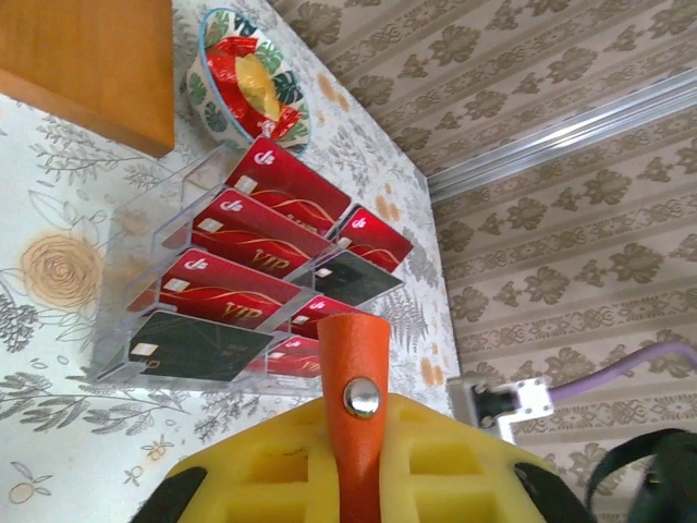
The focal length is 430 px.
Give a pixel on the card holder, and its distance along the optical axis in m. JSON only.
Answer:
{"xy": [248, 368], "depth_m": 0.284}

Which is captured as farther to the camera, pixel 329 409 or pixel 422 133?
pixel 422 133

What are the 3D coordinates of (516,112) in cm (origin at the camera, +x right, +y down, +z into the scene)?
(28.3, -25.7, 72.5)

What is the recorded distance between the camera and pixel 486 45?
599 millimetres

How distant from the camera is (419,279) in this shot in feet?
2.176

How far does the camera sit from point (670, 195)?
2.149 feet

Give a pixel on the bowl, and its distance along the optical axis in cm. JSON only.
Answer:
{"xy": [245, 76], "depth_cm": 32.2}

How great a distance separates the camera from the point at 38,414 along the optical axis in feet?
0.641

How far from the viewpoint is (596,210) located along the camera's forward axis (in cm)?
70.9

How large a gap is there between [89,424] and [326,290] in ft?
0.558

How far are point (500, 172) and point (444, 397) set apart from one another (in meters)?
0.448

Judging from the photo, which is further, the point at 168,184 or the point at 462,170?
the point at 462,170

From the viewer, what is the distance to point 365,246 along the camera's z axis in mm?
318

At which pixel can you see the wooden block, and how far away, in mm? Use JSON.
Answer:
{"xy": [88, 60], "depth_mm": 250}

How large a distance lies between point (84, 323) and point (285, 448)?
0.661ft

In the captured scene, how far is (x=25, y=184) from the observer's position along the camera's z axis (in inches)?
8.61

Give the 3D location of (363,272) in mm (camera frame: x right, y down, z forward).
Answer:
(8, 8, 316)

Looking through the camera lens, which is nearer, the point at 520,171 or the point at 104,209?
the point at 104,209

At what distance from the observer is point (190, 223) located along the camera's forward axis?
0.208 meters

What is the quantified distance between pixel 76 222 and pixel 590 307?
691 mm
